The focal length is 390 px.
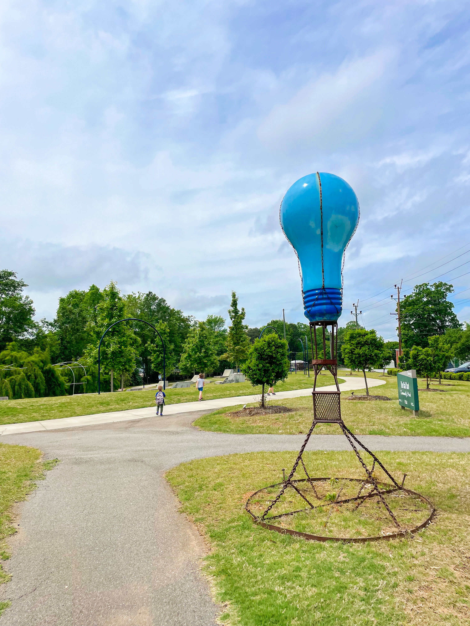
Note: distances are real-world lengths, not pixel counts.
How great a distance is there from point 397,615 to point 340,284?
331 centimetres

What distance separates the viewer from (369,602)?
3262 millimetres

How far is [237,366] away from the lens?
4431cm

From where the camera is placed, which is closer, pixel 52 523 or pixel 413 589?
pixel 413 589

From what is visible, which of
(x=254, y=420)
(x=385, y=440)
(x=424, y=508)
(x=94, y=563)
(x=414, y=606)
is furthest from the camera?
(x=254, y=420)

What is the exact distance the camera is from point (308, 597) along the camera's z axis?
3.38m

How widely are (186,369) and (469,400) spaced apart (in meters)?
32.0

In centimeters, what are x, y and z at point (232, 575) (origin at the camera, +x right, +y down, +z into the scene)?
(-2, 257, 380)

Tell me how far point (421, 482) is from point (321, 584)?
3.70 meters

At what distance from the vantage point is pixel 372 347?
765 inches

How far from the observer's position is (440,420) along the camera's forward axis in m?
12.5

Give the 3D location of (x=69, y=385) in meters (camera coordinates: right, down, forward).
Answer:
(-13.11, 5.74, 30.80)

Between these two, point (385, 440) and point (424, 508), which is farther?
point (385, 440)

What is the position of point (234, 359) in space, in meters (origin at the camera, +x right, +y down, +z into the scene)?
(-0.03, 5.02, 42.16)

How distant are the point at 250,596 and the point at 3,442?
1135 centimetres

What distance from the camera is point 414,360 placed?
75.9 feet

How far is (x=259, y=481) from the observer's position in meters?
6.71

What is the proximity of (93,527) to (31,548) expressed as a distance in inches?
30.7

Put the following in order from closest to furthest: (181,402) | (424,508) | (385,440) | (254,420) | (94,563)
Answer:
(94,563), (424,508), (385,440), (254,420), (181,402)

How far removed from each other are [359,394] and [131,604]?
1863 cm

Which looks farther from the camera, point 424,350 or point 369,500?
point 424,350

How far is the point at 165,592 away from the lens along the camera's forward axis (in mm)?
3619

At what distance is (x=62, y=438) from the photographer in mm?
12477
